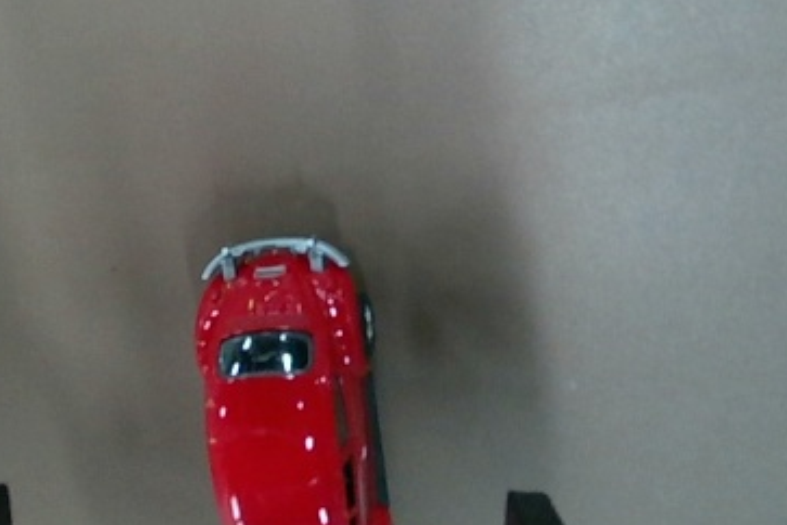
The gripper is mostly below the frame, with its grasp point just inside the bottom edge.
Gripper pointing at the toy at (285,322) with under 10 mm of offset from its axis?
No.
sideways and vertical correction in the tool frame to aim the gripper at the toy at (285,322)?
Right by 2 mm, then up by 26 mm.
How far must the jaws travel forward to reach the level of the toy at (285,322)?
48 mm.
